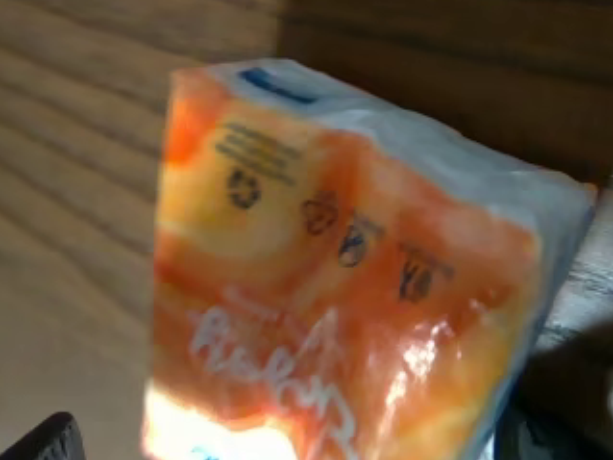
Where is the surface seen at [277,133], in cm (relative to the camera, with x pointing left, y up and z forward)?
(0.3, 1.1, 7.3)

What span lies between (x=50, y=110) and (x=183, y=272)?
0.265 ft

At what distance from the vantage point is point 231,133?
7.7 cm

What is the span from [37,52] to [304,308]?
0.104 meters

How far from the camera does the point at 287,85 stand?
81mm

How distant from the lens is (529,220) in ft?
0.208

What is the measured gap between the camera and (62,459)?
0.086m

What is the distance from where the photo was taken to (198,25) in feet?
0.365

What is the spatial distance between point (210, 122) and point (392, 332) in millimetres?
34

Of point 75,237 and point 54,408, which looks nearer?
point 75,237

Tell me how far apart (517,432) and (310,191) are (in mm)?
45

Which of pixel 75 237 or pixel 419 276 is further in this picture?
pixel 75 237

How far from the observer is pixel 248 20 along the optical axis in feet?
0.343

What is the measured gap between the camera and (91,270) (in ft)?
0.510

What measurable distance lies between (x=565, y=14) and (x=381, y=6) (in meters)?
0.025

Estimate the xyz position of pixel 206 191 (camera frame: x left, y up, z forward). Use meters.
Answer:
(0.013, 0.005, 0.080)

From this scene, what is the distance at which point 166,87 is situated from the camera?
12.0cm

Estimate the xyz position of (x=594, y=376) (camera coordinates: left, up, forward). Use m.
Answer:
(-0.041, -0.021, 0.090)

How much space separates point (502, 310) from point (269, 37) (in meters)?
0.062

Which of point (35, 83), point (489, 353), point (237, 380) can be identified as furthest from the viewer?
point (35, 83)

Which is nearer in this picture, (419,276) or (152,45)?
(419,276)

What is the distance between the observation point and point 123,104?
0.424ft

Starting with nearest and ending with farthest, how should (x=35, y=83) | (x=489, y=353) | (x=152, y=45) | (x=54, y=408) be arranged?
(x=489, y=353)
(x=152, y=45)
(x=35, y=83)
(x=54, y=408)
